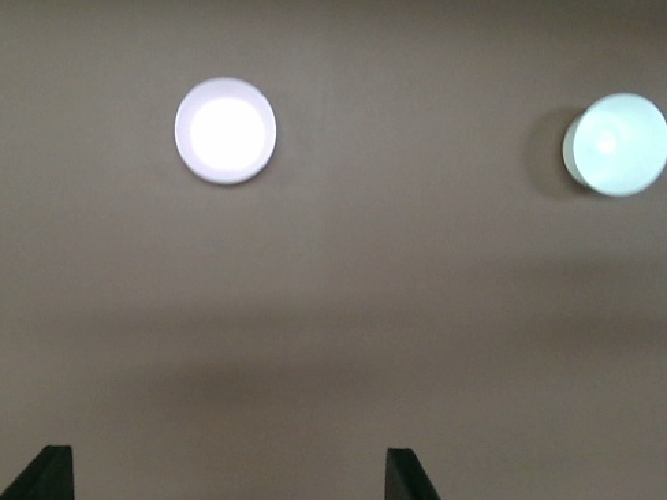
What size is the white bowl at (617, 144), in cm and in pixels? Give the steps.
Real size: about 12.0 cm
Edge pixels: (581, 184), (656, 108)
Size in the image = sqrt((656 - 581)^2 + (184 - 108)^2) = 107 px
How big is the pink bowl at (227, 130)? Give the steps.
Real size: about 12.2 cm
Edge pixels: (225, 77), (225, 185)
Size in the image = 185 - 77 = 108 px
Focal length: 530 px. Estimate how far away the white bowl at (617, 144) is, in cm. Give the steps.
Depth = focal length * real size / size in the image = 530 * 12.0 / 107 = 59.4 cm
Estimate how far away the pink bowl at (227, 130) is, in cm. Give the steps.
Depth = focal length * real size / size in the image = 530 * 12.2 / 108 = 59.9 cm
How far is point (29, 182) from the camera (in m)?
0.608
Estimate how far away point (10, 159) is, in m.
0.605
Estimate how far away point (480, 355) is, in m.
0.649
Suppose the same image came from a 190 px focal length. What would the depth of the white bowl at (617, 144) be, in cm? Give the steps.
Depth = focal length * real size / size in the image = 190 * 12.0 / 107 = 21.3 cm
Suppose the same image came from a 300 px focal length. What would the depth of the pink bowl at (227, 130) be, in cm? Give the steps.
Depth = focal length * real size / size in the image = 300 * 12.2 / 108 = 33.9 cm
